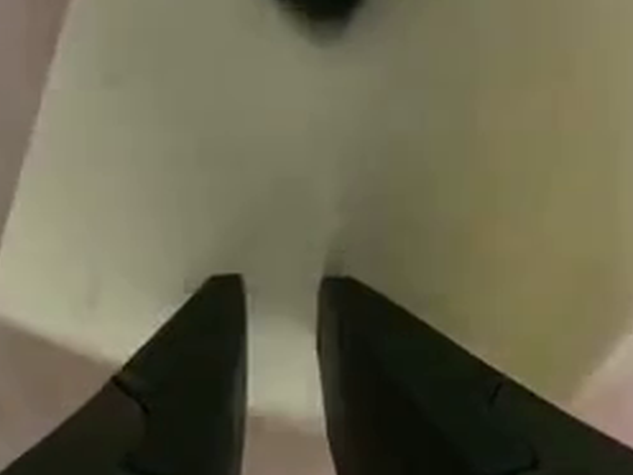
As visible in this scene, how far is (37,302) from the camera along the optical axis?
0.351 ft

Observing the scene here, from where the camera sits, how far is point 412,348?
0.278 ft

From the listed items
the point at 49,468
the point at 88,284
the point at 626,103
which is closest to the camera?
the point at 49,468

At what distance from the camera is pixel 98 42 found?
9.2 centimetres

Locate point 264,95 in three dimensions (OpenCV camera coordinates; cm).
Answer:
(-0.6, -1.6, 9.3)

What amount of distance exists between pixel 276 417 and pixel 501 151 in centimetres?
5.0

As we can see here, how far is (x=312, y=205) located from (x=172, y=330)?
0.022 meters

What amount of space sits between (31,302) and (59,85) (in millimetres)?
30

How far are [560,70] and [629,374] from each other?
0.061 meters

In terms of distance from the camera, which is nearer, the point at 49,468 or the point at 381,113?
the point at 49,468

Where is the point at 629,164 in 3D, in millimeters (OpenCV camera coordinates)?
(31, -7, 87)

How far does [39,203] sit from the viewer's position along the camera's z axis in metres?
0.101

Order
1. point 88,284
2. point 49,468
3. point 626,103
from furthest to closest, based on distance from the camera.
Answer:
point 88,284
point 626,103
point 49,468

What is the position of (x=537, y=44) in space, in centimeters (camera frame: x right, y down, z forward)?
(2.1, -1.9, 8.4)

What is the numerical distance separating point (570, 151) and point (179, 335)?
0.144ft

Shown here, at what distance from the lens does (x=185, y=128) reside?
3.76 inches

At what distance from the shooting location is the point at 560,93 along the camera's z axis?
0.279 feet

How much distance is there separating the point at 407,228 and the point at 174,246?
0.093 feet

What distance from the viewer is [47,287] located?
10.6 centimetres

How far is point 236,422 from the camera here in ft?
0.260

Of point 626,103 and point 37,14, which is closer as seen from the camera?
point 626,103

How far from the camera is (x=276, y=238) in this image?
0.326 feet

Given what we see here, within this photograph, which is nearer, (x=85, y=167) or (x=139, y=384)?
(x=139, y=384)
